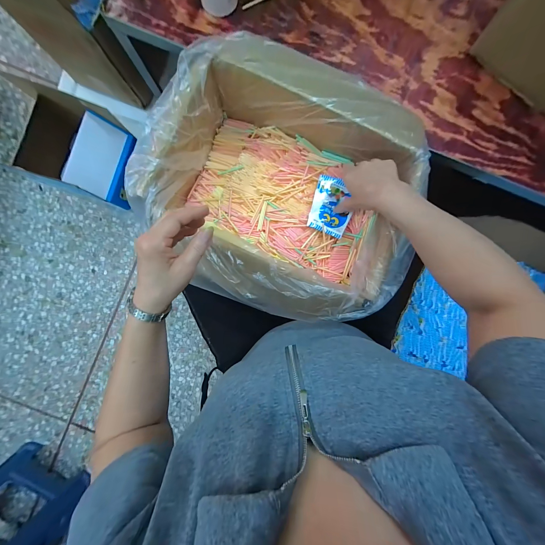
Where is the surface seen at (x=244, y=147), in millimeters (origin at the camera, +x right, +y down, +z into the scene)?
(-62, -278, 517)

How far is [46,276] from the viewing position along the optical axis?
107.1cm

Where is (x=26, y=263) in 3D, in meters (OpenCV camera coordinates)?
(-1.135, -0.042, 1.074)

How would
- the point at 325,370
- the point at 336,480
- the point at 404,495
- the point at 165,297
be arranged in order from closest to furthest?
the point at 404,495 → the point at 336,480 → the point at 325,370 → the point at 165,297

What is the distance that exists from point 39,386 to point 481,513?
1.55 meters

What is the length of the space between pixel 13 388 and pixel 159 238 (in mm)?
1455

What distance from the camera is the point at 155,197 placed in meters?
0.38

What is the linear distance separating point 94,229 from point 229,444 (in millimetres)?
1235

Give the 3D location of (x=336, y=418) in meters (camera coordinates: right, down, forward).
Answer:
(0.055, 0.126, 0.201)

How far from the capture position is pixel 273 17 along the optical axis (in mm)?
453

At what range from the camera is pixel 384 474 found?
0.15 meters

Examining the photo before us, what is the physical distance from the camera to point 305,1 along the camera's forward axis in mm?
447

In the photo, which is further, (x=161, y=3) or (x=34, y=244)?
(x=34, y=244)

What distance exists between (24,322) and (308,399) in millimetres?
1464

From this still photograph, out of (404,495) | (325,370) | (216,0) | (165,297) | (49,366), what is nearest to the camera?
(404,495)

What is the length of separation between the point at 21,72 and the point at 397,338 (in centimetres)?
200.4

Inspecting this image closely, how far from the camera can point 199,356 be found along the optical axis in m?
1.08

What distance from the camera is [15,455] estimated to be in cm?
101.0

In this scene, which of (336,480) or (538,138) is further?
(538,138)

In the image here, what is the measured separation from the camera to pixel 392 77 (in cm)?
45.8

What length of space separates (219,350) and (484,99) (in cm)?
76.5

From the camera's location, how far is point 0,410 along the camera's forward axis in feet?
3.53

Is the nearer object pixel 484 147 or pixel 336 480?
pixel 336 480
